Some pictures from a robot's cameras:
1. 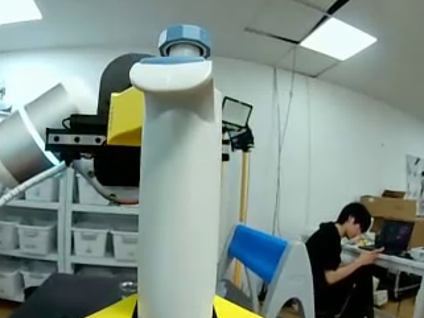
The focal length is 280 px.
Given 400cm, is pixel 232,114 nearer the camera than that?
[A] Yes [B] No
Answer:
A
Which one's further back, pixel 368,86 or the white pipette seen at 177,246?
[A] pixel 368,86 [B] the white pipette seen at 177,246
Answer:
A
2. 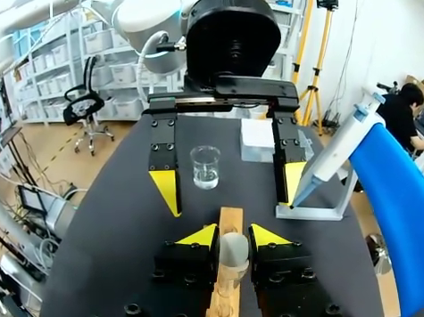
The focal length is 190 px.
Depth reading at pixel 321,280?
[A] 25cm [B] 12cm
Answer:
A
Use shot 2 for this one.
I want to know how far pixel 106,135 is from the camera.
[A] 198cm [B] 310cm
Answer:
A
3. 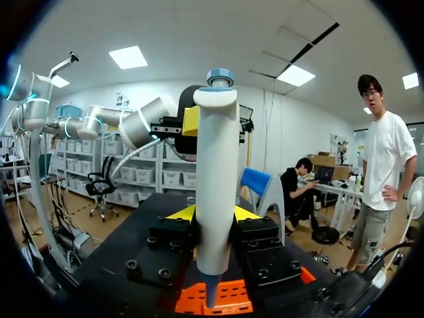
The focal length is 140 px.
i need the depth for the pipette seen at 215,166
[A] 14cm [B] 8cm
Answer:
B
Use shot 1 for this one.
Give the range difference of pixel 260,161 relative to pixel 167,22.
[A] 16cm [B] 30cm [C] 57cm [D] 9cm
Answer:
C
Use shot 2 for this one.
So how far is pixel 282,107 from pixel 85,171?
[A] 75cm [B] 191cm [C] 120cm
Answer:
B
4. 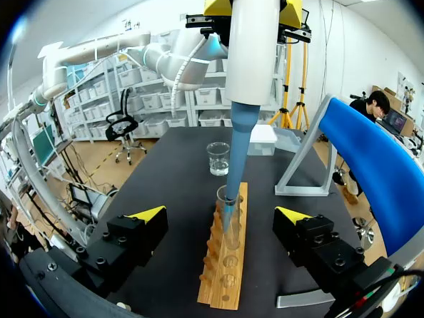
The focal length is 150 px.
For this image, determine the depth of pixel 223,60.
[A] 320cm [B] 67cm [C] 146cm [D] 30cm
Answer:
C
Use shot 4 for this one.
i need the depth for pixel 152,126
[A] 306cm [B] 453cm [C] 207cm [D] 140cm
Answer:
C
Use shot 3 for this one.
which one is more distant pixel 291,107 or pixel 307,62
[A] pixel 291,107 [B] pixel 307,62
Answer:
A
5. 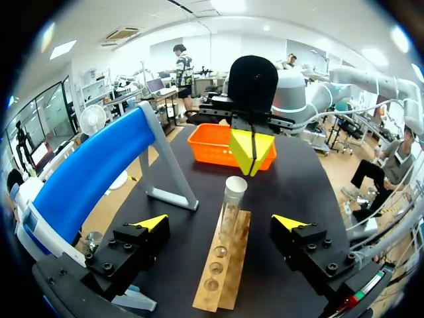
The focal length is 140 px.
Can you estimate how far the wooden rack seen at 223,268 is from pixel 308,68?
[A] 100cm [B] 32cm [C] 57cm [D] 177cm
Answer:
D
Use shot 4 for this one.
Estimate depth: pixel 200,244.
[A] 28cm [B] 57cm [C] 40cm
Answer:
A
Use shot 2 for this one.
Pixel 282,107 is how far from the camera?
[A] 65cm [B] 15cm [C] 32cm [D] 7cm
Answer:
B
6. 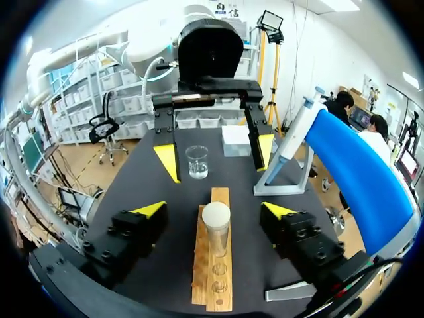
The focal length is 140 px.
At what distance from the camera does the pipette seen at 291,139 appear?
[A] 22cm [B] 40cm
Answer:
A
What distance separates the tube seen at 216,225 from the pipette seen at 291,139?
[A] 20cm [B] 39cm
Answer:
A
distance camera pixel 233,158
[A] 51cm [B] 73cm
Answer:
A
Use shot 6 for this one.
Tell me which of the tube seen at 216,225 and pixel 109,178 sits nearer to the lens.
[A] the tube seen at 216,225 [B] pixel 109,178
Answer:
A
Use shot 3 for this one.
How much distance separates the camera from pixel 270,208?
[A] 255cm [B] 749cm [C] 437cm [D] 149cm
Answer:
A
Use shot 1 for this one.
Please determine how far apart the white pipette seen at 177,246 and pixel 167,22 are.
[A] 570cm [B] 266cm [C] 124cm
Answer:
B
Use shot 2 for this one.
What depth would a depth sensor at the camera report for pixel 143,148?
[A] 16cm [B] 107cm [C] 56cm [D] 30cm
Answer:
C
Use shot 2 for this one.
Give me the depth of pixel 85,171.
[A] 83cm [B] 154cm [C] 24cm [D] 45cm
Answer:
B
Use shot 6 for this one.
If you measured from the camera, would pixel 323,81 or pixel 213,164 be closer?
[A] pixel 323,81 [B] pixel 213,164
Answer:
B
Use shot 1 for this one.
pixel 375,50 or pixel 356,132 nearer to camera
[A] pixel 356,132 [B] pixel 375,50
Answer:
B
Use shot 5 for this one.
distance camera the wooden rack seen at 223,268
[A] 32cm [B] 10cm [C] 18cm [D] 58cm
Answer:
C
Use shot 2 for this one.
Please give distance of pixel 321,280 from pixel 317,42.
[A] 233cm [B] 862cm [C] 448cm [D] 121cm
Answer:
A
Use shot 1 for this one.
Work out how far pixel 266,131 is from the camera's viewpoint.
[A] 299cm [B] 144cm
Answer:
A
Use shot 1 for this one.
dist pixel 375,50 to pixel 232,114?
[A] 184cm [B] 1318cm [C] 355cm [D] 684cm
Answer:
A
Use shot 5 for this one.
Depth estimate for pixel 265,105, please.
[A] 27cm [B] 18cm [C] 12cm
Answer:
B
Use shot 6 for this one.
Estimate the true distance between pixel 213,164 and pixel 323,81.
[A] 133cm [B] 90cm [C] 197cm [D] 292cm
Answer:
D
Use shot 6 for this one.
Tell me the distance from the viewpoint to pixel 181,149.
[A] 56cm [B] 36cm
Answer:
A
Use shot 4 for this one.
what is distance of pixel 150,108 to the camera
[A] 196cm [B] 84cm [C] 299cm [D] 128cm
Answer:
A
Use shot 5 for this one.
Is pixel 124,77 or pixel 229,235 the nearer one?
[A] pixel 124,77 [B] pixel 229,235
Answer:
B
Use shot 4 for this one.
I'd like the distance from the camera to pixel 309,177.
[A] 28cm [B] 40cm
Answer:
B
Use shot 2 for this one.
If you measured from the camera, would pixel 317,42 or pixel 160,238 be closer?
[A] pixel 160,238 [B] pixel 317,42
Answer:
A
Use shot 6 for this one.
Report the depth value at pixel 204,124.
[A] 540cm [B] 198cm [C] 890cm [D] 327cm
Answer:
B
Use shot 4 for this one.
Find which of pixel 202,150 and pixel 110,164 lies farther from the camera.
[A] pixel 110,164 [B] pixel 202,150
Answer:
A
